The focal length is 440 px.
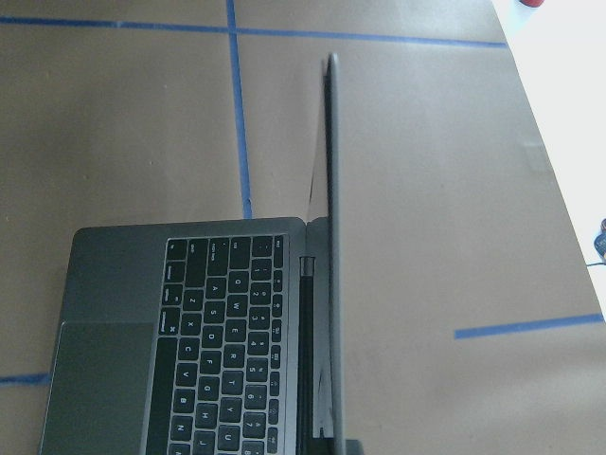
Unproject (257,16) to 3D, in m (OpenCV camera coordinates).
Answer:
(-0.060, -0.276, 0.570)

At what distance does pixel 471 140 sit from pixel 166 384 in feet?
1.507

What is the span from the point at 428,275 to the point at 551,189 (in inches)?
8.71

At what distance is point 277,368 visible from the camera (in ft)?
1.000

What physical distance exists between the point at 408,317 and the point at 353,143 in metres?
0.211

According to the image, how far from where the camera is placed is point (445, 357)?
45.2 cm

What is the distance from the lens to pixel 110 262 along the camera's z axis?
35.0 centimetres

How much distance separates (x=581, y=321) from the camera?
0.500 m

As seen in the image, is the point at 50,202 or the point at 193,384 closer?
the point at 193,384

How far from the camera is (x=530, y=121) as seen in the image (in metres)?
0.597

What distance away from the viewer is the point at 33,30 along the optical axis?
0.495 m

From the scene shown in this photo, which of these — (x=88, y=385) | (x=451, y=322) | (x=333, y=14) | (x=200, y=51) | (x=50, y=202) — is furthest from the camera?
(x=333, y=14)

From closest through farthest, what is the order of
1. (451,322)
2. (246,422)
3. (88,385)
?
(246,422) → (88,385) → (451,322)

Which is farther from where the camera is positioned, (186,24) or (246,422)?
(186,24)

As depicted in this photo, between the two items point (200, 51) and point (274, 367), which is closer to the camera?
point (274, 367)

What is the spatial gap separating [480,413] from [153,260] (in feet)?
1.137

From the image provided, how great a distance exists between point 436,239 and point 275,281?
0.810 feet

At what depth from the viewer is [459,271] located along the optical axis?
0.492 meters

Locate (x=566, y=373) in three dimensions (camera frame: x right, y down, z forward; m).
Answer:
(0.284, 0.155, 0.473)

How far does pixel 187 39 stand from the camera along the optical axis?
53.4cm

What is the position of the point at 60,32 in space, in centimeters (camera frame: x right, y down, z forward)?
(-27.8, -22.6, 50.1)

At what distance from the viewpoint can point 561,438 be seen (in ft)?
1.462

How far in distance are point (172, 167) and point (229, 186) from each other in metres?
0.063
